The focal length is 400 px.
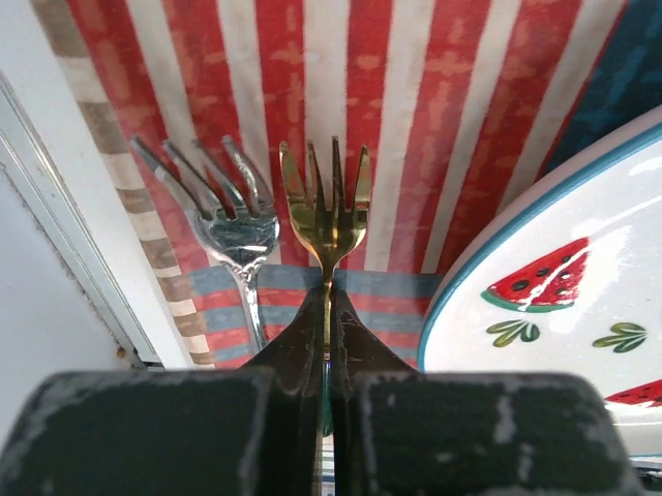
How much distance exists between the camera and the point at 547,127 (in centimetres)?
10.0

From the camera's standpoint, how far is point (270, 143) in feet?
0.351

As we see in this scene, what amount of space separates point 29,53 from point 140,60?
0.105ft

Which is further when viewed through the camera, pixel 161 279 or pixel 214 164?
pixel 161 279

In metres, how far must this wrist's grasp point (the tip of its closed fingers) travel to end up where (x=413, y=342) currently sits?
0.049

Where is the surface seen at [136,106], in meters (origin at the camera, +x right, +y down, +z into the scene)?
(-0.046, -0.033, 0.092)

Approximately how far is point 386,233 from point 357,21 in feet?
0.206

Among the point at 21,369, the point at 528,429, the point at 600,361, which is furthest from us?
the point at 21,369

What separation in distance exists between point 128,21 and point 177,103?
0.019 m

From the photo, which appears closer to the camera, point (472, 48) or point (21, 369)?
point (472, 48)

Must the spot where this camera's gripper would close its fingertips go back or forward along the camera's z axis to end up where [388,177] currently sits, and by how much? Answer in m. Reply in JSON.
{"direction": "back", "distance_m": 0.036}

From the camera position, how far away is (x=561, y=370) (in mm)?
177

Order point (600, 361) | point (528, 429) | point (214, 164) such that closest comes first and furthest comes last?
1. point (528, 429)
2. point (214, 164)
3. point (600, 361)

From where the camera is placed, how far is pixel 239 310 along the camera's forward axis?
16.1 centimetres

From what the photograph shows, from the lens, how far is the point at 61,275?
229mm

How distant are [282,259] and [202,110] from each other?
5.9 centimetres

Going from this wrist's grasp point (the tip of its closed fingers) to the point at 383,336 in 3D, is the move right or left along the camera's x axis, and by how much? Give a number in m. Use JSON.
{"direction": "right", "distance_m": 0.023}

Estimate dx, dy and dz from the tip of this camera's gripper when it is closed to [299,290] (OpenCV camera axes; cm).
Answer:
(-1.1, -0.3, 0.3)

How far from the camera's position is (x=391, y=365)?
0.082 metres

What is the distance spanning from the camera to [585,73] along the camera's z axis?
9.0cm

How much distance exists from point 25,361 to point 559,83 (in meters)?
0.261

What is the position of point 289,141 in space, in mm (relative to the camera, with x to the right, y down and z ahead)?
(-12, -28, 106)

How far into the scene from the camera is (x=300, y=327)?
0.345 ft

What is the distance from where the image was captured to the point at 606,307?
0.457 feet

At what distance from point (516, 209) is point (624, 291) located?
0.070 m

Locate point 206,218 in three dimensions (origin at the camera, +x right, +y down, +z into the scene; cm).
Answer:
(-3.8, -0.9, 12.1)
